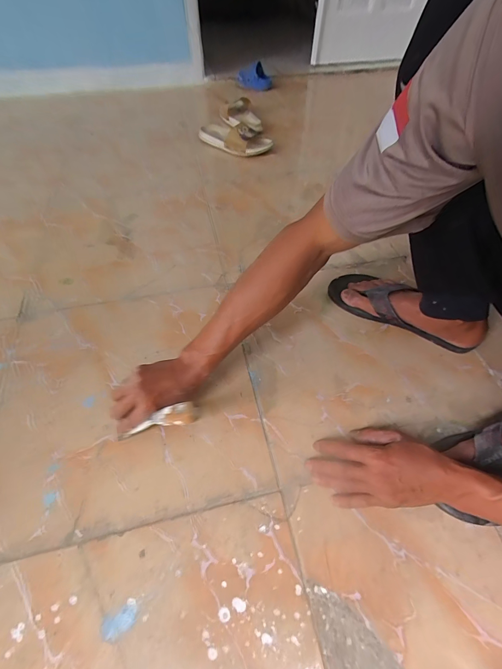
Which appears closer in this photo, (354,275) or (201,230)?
(354,275)

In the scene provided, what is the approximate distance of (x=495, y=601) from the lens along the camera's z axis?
0.354 m

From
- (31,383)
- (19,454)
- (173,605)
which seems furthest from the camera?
(31,383)

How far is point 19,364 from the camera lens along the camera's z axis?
20.65 inches

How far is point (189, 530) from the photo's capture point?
15.29 inches

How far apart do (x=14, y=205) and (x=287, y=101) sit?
1.072 m

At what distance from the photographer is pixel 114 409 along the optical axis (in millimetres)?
421

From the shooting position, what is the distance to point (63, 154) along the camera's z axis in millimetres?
1050

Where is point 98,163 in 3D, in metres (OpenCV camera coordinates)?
(-0.527, -0.591, 1.049)

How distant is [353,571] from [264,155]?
1023 millimetres

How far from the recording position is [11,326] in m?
0.572

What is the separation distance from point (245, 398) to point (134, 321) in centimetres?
26.6

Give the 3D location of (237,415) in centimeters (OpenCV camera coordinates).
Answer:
(-2.1, 12.6, 47.7)

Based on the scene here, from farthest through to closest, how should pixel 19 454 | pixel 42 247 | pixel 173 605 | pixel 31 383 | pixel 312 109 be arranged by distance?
pixel 312 109
pixel 42 247
pixel 31 383
pixel 19 454
pixel 173 605

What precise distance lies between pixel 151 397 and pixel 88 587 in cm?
22.5

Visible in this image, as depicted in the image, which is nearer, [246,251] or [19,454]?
[19,454]

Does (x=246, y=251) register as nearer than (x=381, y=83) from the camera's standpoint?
Yes

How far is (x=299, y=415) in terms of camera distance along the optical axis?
479mm

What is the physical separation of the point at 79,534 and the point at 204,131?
109.0 cm

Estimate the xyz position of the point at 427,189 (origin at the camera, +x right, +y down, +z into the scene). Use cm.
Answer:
(15.1, -12.4, 26.0)

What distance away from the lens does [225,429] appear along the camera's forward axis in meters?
0.463

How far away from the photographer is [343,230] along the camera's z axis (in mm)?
321

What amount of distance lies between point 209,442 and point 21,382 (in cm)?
33.5
